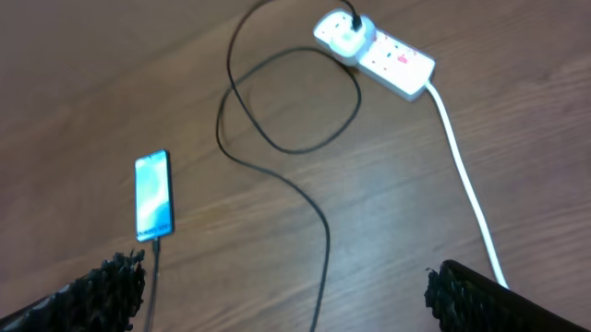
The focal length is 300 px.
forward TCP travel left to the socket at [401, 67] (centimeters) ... 38.7
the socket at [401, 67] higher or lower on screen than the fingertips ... higher
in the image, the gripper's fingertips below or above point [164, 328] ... above
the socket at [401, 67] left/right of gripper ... right
